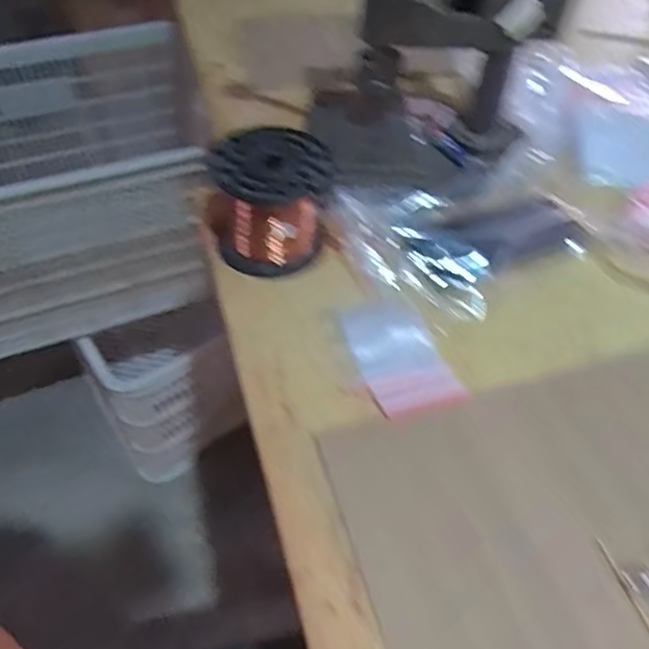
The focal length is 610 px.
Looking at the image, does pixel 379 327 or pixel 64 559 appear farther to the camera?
pixel 64 559

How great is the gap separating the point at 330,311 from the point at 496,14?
0.951 feet

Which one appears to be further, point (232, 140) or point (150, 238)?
point (150, 238)

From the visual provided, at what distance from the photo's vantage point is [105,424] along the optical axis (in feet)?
4.06

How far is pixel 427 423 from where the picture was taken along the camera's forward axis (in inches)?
16.28

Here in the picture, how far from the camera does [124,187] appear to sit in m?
0.77

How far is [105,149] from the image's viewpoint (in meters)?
1.16

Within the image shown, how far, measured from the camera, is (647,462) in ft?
1.32

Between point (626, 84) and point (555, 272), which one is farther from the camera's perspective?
point (626, 84)

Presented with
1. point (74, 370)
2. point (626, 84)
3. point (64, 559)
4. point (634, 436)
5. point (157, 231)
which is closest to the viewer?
point (634, 436)

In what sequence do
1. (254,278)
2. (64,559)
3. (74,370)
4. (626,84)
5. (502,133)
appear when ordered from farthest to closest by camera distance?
(74,370)
(64,559)
(626,84)
(502,133)
(254,278)

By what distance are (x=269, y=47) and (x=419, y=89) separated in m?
0.25

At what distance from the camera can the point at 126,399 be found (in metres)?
0.99

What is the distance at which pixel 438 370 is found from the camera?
1.503ft

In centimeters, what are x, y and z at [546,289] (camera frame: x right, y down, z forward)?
(18.3, -3.0, 50.4)

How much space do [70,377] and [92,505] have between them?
0.911 feet

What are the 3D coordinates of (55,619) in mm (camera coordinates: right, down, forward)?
(-457, 493, 1085)

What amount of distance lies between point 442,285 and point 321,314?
104 millimetres

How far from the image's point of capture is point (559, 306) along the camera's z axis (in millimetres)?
494

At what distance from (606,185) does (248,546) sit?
32.94 inches

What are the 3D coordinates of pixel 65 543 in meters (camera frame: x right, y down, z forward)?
(-0.471, 0.393, 1.146)

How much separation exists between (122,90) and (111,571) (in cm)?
86.7

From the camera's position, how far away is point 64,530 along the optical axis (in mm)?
1155
